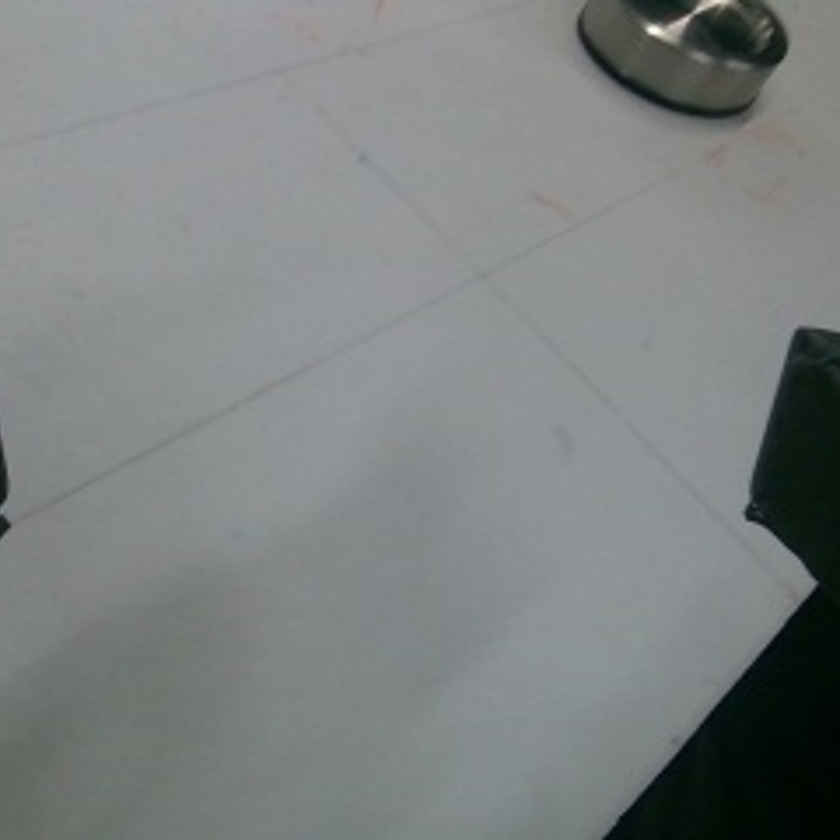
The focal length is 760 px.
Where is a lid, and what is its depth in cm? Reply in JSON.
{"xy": [684, 47], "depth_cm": 25.5}
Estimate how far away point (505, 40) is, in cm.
26.8
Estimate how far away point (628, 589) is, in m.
0.162
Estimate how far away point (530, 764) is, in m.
0.138
